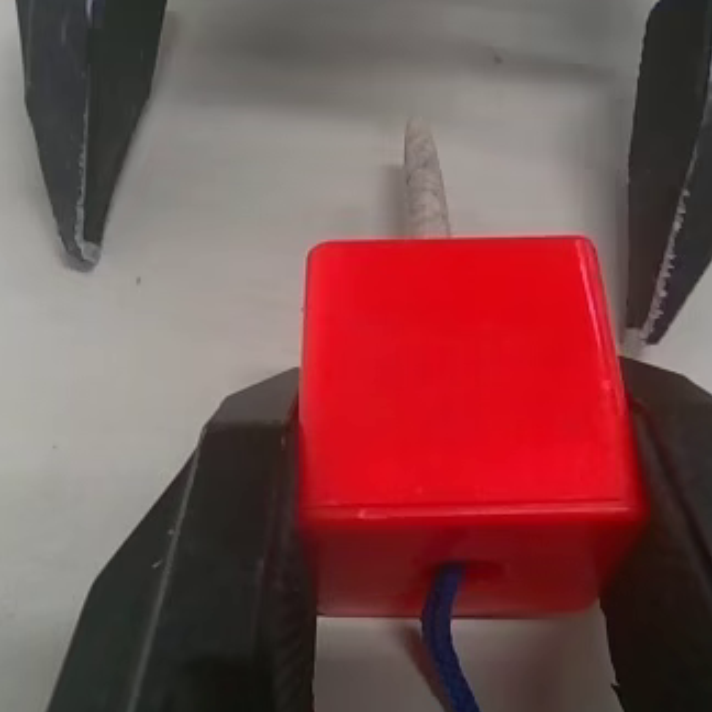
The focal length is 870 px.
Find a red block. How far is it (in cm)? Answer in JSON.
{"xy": [464, 416], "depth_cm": 7.6}
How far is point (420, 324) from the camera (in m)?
0.081
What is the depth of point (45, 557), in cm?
9.6
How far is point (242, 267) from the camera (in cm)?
11.8
